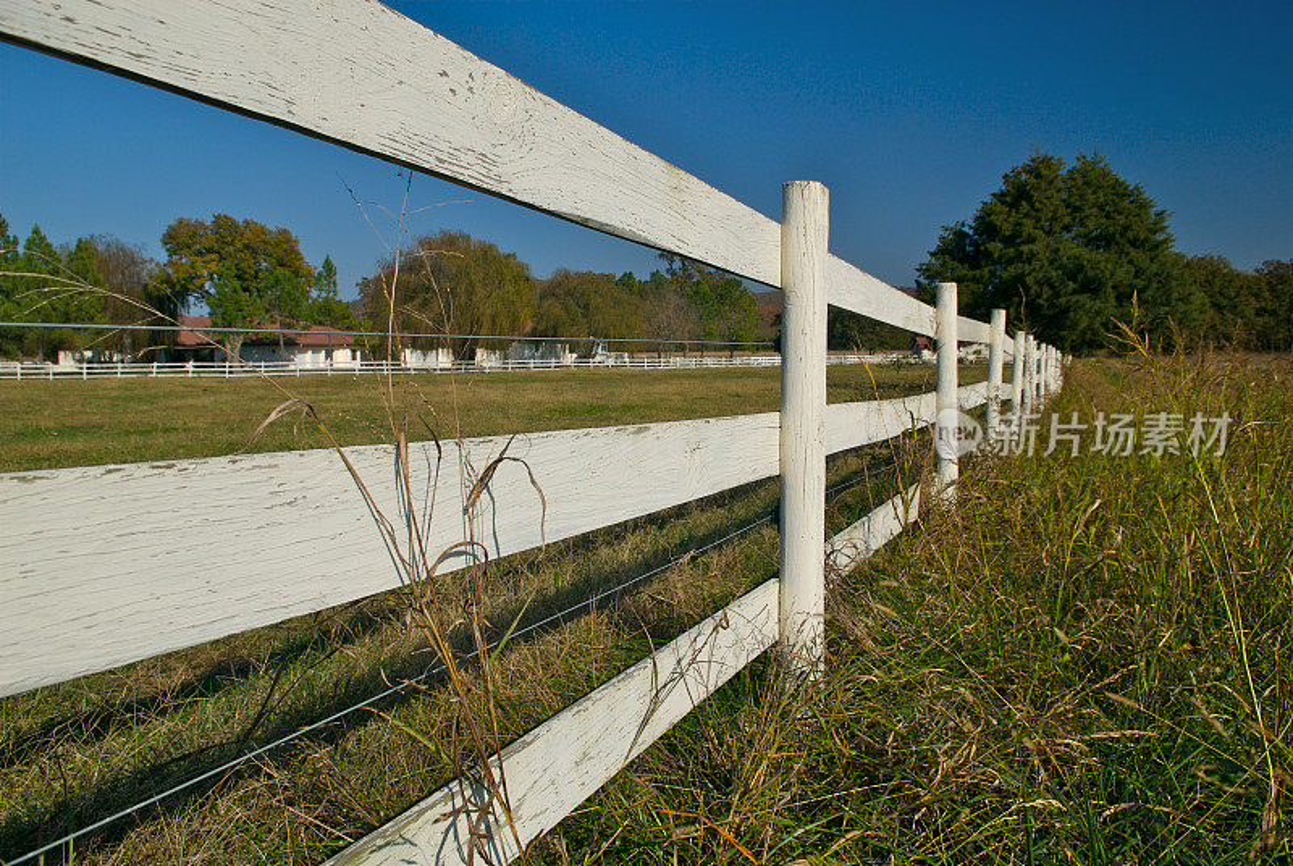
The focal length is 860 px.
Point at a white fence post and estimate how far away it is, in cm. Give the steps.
Pixel: (802, 424)
Opposite edges: (802, 181), (802, 676)
Size in the image = 676 - 181 = 495 px
Physical size: about 150.5 cm
Distance from the camera = focal length * physical size / size in the image = 860 * 150.5 / 495 = 261.5 cm
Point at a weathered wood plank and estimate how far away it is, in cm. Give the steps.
Pixel: (871, 532)
Opposite edges: (828, 567), (918, 493)
Size in the image = sqrt((918 - 828)^2 + (567 - 493)^2) = 117 px
Physical size: about 43.1 cm
Distance from the camera = focal length * physical size / size in the image = 860 * 43.1 / 117 = 316.8 cm
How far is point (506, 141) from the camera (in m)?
1.834
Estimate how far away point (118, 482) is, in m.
1.539
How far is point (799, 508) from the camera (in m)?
2.607
